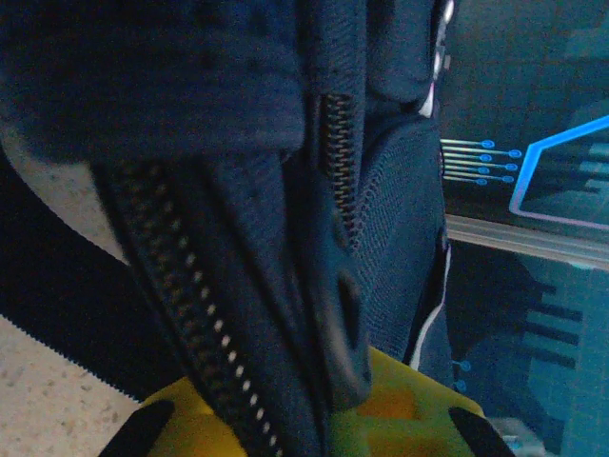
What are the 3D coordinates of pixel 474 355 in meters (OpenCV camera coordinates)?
(0.329, 0.247, 0.711)

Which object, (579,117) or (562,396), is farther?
(562,396)

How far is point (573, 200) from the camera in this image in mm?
600

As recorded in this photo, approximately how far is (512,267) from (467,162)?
28.0 centimetres

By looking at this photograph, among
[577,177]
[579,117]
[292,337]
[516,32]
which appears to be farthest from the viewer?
[577,177]

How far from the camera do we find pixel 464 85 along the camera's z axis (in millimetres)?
462

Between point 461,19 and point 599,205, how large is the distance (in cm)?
41.2

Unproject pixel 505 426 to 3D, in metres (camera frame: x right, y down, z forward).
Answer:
(0.135, 0.132, 0.245)

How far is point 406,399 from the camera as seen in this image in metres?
0.068

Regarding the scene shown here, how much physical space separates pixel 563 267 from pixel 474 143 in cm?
35.9

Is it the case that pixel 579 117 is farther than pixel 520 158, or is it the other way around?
pixel 520 158

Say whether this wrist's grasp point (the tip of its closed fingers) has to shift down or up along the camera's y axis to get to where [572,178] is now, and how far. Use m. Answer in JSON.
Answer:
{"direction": "up", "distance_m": 0.109}

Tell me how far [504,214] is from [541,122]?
0.279 m

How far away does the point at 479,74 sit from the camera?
0.440 meters

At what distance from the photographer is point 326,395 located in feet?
0.198

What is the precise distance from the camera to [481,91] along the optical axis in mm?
463

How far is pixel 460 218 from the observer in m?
0.782

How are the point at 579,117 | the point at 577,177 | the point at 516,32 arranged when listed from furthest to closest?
1. the point at 577,177
2. the point at 579,117
3. the point at 516,32

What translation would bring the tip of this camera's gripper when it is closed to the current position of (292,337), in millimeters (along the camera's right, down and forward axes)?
(-3, -17, -35)

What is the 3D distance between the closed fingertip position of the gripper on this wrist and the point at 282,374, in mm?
41

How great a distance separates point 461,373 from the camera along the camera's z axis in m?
0.706

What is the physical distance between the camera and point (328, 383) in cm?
6.0

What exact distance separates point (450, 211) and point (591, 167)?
29.0cm

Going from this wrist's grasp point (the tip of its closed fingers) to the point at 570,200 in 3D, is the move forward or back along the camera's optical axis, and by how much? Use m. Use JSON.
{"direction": "forward", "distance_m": 0.510}

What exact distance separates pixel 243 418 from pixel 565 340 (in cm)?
81.1

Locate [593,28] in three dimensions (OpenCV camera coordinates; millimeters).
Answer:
(273, -189, 348)

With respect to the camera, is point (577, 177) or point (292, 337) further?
point (577, 177)
